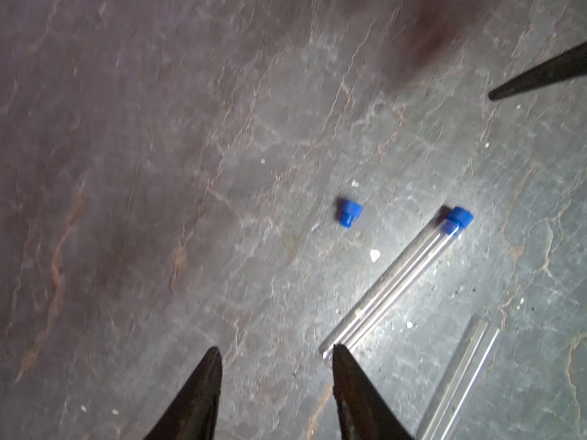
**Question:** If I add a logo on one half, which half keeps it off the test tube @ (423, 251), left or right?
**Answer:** left

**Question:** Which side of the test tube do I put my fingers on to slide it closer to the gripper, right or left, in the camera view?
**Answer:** right

